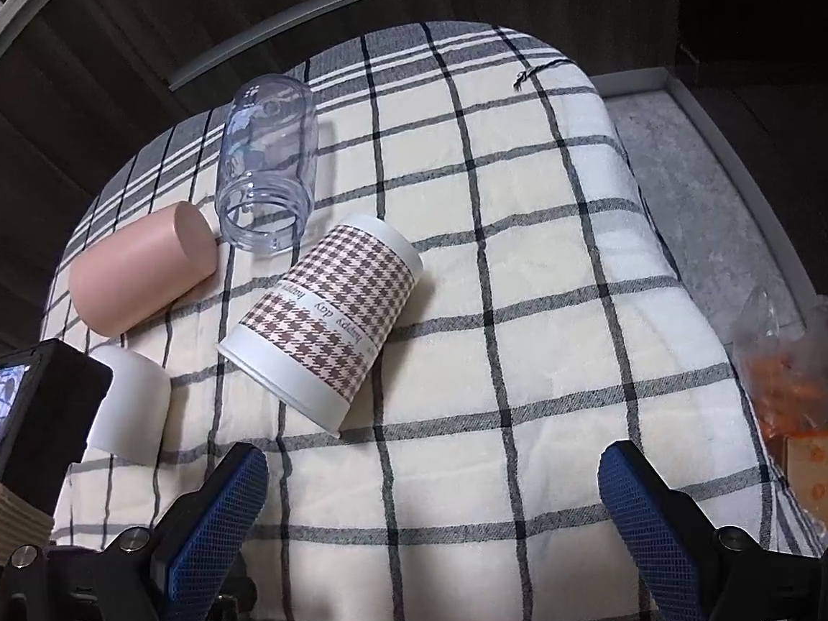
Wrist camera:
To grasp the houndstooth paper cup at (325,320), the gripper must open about 5.6 centimeters.
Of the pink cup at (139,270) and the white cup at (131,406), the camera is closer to the white cup.
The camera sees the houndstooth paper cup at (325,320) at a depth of 18.1 centimeters.
